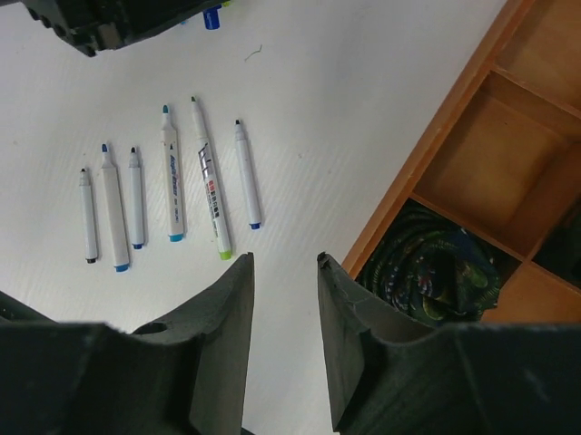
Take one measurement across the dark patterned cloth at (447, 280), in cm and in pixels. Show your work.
Physical size: about 7.3 cm
Opposite edges: (382, 238), (490, 307)
Apparent size = sqrt((490 - 382)^2 + (307 - 238)^2) = 128 px
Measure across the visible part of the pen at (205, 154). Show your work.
Physical size: about 13.2 cm
Opposite edges: (193, 97), (227, 259)
Apparent size = sqrt((227 - 193)^2 + (259 - 97)^2) = 166 px
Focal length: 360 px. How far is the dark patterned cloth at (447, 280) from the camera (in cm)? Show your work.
Depth = focal length * physical size / apparent size = 360 * 7.3 / 128 = 20.5 cm
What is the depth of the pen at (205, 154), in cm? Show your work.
Depth = focal length * physical size / apparent size = 360 * 13.2 / 166 = 28.6 cm
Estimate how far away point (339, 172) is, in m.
0.272
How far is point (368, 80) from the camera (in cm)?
25.5
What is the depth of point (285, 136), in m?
0.273
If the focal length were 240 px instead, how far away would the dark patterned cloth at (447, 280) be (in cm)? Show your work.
Depth = focal length * physical size / apparent size = 240 * 7.3 / 128 = 13.7 cm
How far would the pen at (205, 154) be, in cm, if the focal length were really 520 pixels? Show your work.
Depth = focal length * physical size / apparent size = 520 * 13.2 / 166 = 41.3 cm
